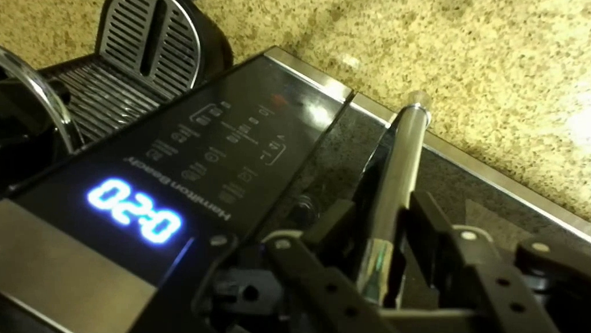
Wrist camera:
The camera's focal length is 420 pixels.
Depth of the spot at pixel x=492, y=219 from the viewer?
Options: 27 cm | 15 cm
27 cm
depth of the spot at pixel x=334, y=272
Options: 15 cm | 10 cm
10 cm
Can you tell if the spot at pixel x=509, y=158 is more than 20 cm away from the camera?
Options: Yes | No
Yes
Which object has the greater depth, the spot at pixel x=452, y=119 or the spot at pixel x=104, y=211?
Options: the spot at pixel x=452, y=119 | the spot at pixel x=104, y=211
the spot at pixel x=452, y=119
